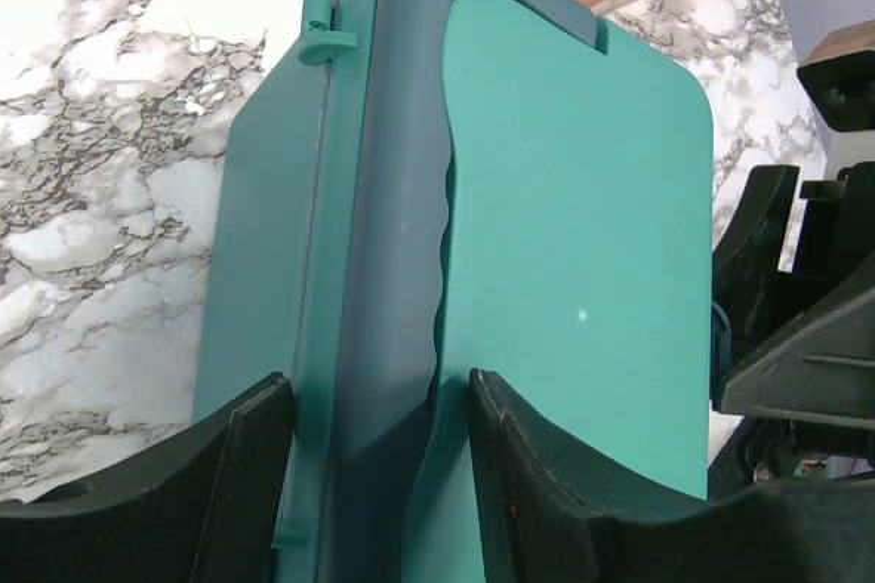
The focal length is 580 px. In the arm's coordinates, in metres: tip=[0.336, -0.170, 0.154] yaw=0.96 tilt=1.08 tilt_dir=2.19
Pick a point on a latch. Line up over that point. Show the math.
Latch: pixel (320, 45)
Spot straight below the gripper: (378, 384)
Offset right in the picture ≈ -0.017 m
Offset up in the picture ≈ 0.087 m
Picture right, in the arm's axes = (cos(yaw), sin(yaw)) = (cos(0.96), sin(0.96)) = (0.574, 0.819)
Picture up, in the arm's axes = (-sin(yaw), cos(yaw)) = (-0.819, 0.574)
Move = offset right × picture right + offset up × picture up = -0.017 × (0.574, 0.819) + 0.087 × (-0.819, 0.574) = (-0.081, 0.036) m
Goal = tip + move = (0.336, -0.170) + (-0.081, 0.036) = (0.255, -0.134) m
Length of the move = √((-0.081)² + 0.036²) = 0.089 m
Lined up before moving (within 0.02 m)? 0.089 ≥ 0.02, so no
